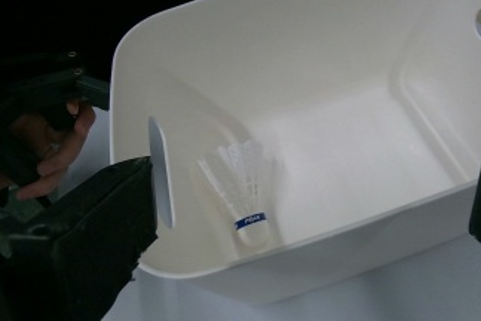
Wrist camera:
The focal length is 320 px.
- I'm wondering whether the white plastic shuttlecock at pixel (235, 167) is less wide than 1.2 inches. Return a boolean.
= False
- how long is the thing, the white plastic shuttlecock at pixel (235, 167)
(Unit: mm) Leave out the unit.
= 91
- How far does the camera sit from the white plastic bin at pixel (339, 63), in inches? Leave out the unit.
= 12.2
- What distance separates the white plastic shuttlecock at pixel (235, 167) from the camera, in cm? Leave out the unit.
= 30.3
